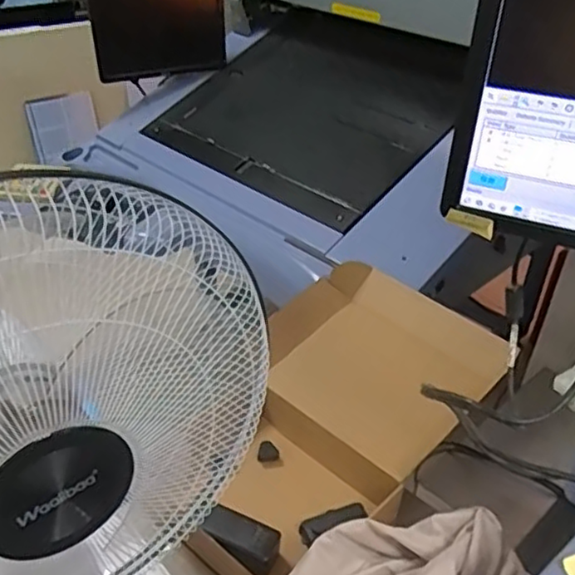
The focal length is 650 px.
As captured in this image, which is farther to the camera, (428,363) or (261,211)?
(261,211)

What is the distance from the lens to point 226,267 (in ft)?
2.128

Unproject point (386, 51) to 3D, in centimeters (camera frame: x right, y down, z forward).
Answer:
(25.2, -60.2, 165.5)

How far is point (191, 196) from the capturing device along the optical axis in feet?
5.482

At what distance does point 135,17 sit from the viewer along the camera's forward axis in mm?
1711

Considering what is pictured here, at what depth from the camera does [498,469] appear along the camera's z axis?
4.257 ft

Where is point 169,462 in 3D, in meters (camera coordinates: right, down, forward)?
(-0.131, 0.193, 0.715)

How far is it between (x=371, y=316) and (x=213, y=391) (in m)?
0.607

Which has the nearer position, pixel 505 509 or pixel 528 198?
pixel 528 198

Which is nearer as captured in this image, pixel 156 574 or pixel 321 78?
pixel 156 574

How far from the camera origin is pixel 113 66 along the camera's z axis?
1771 mm

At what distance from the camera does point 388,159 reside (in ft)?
5.013

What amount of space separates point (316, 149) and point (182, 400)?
3.453ft

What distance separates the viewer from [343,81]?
1696mm

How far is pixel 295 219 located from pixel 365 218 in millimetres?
174

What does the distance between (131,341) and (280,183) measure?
3.217 feet

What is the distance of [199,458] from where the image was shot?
72.5 cm

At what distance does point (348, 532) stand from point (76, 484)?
43.4 cm

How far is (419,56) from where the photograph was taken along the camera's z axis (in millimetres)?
1590

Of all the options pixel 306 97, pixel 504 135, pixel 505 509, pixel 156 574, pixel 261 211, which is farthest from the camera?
pixel 306 97

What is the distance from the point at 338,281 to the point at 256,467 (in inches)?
15.04

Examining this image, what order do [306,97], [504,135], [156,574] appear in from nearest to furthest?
[504,135] → [156,574] → [306,97]

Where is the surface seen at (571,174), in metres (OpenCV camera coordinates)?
(0.249, -0.099, 0.573)
